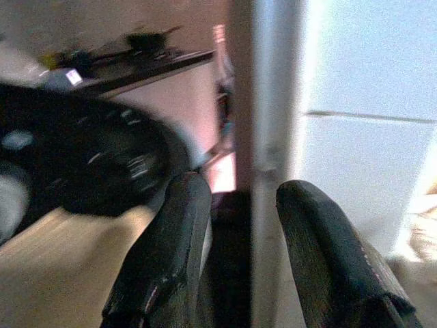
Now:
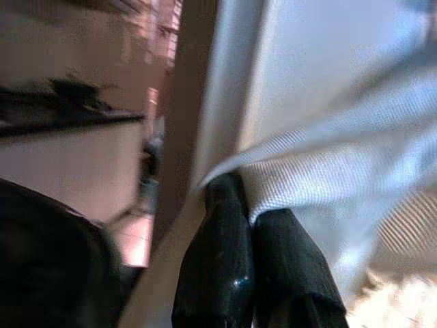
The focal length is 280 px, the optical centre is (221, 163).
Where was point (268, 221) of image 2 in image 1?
on the gripper
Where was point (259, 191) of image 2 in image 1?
moved
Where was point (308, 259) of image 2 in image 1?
on the gripper
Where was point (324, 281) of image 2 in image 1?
on the gripper
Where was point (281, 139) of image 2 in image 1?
moved
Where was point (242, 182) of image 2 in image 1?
on the gripper
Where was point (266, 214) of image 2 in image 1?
on the gripper
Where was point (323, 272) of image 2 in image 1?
on the gripper
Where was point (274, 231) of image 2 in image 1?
on the gripper
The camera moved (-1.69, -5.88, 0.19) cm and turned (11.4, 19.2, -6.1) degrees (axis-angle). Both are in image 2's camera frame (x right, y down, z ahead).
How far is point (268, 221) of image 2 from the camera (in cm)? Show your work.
In image 1: it moves with the camera, so can't triangulate
Depth ≈ 6.8 cm
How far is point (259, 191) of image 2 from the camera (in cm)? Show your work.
In image 1: it moved, so can't triangulate
Depth ≈ 7.4 cm
